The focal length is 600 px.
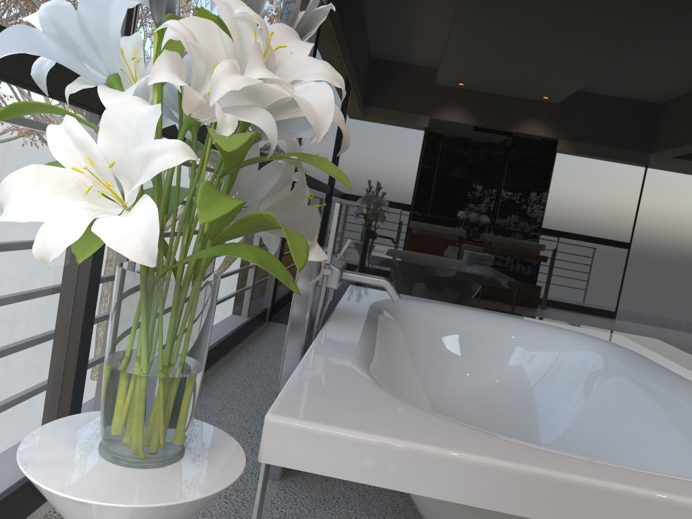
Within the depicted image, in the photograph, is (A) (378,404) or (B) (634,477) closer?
(B) (634,477)

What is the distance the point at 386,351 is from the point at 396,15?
2.67 meters

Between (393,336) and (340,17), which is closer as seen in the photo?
(393,336)

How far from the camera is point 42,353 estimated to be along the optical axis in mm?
2007

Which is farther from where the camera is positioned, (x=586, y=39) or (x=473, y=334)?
(x=586, y=39)

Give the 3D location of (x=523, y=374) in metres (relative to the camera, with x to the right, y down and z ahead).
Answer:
(0.79, 0.53, 2.66)

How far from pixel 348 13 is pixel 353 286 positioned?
2.09 m

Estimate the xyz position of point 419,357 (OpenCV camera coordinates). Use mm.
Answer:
(324, 457, 2625)

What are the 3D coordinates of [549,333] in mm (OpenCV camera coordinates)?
(912, 359, 2690)

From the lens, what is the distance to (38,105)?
0.75m

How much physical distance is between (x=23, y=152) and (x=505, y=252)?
9.71 ft

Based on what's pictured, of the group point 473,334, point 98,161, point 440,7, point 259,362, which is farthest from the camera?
point 440,7

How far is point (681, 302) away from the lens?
3964 millimetres

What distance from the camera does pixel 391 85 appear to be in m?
4.03

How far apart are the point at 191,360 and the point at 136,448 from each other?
135mm

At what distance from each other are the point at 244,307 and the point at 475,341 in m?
3.44

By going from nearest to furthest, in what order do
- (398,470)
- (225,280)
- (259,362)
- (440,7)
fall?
(398,470) → (259,362) → (225,280) → (440,7)

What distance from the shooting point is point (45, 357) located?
79.8 inches

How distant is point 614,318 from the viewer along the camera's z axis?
4005mm

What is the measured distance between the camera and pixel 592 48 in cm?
391

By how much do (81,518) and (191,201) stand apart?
1.41 feet

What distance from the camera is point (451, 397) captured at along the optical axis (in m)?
2.62

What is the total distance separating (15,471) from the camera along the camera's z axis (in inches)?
117
